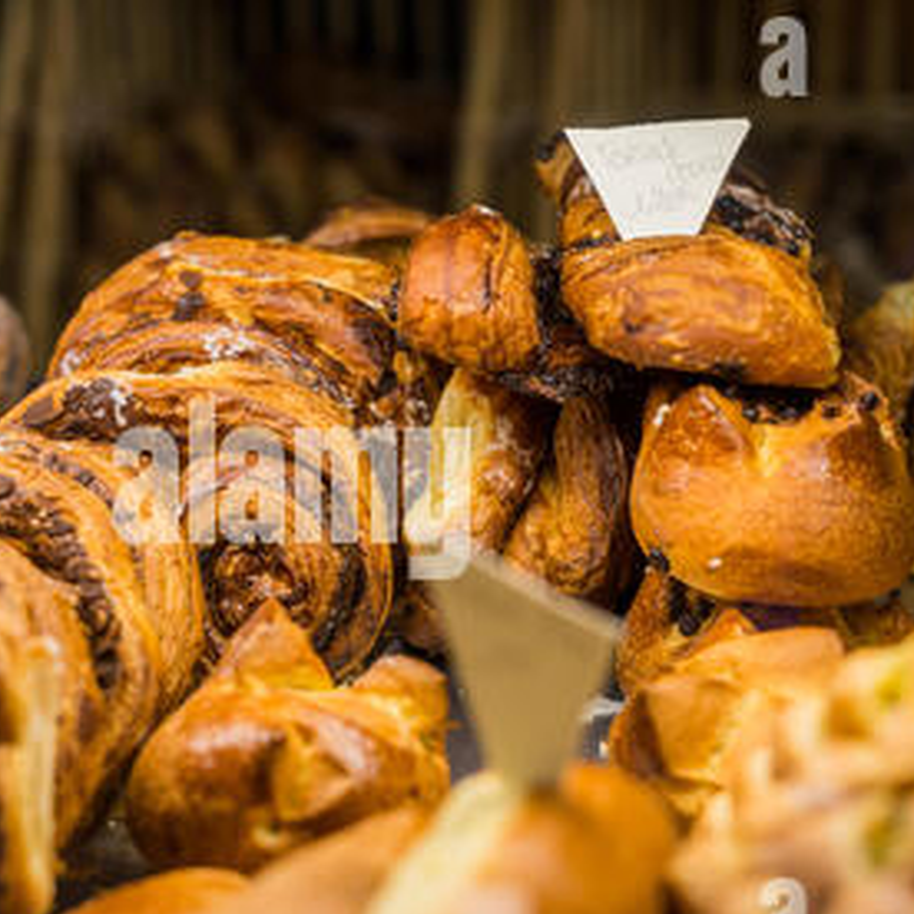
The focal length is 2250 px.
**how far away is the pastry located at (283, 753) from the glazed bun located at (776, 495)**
19.7cm

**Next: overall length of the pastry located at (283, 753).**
9.7cm

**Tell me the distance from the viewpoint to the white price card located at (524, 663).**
54.2cm

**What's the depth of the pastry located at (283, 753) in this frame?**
63.7cm

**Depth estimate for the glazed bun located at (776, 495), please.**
72.7cm

